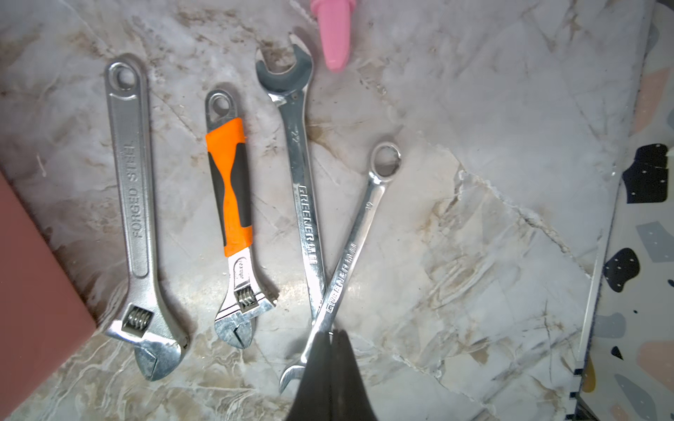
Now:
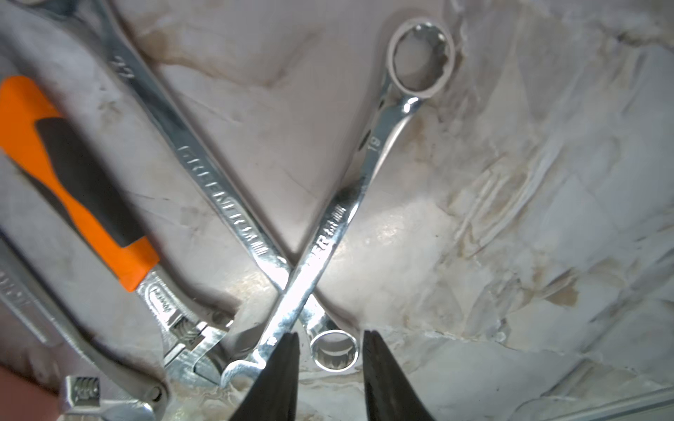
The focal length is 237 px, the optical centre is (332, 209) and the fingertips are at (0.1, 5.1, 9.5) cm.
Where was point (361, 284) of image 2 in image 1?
[365, 305]
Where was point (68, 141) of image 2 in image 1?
[241, 156]
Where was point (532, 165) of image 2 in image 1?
[478, 266]
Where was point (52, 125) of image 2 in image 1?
[240, 146]
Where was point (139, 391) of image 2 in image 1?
[175, 335]
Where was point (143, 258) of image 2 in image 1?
[248, 238]
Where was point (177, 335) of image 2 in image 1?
[236, 298]
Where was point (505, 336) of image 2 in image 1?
[441, 374]
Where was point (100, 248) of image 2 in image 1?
[227, 222]
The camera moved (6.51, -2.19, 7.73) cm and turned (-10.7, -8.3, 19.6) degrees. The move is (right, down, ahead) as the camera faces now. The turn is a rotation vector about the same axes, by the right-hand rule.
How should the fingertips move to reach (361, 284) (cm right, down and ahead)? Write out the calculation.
Match in image 1: (365, 305)
Lens distortion: small
With the camera's turn undone = (365, 305) rotated by (10.7, 8.3, -19.6) degrees = (421, 238)
Parallax in x = 421 − 361 = 60 px
Pixels from centre = 421 − 332 = 89 px
Depth = (focal length × move right − pixels from centre × move ahead) ÷ parallax = (237 × 6.51 − 89 × 7.73) ÷ 60 = (1542.87 − 687.97) ÷ 60 = 854.9 ÷ 60 = 14.2 cm
Right of the camera ≈ 1.7 cm
Down from the camera ≈ 4.2 cm
Offset = (right, down, depth) − fingertips = (1.7, 4.2, 14.2) − (0.1, 5.1, 9.5) = (1.6, -0.9, 4.7) cm
Between the fingers? no
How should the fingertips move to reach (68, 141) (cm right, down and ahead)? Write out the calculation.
Match in image 1: (241, 156)
Lens distortion: small
With the camera's turn undone = (241, 156) rotated by (10.7, 8.3, -19.6) degrees = (255, 140)
Parallax in x = 255 − 68 = 187 px
Pixels from centre = 255 − 332 = -77 px
Depth = (focal length × move right − pixels from centre × move ahead) ÷ parallax = (237 × 6.51 − (-77) × 7.73) ÷ 187 = (1542.87 − (-595.21)) ÷ 187 = 2138.08 ÷ 187 = 11.4 cm
Right of the camera ≈ -12.8 cm
Down from the camera ≈ -3.1 cm
Offset = (right, down, depth) − fingertips = (-12.8, -3.1, 11.4) − (0.1, 5.1, 9.5) = (-12.9, -8.2, 1.9) cm
Between the fingers? no
